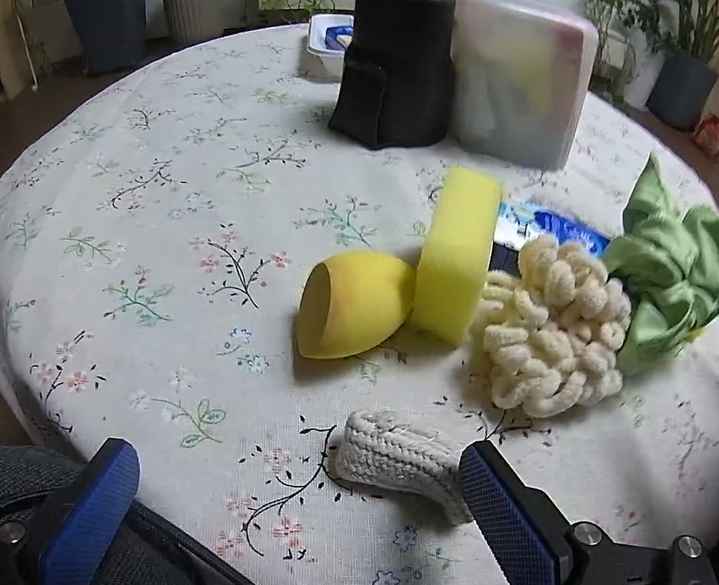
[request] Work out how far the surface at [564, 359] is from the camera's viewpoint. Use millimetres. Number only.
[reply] 145
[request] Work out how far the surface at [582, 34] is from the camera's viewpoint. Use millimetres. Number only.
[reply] 217
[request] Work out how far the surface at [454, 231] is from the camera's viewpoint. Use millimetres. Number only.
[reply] 152
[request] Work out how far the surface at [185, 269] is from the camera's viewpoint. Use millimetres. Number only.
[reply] 193
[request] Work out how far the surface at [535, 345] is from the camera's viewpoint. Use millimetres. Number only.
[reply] 150
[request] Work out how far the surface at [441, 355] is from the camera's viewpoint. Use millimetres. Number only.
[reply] 176
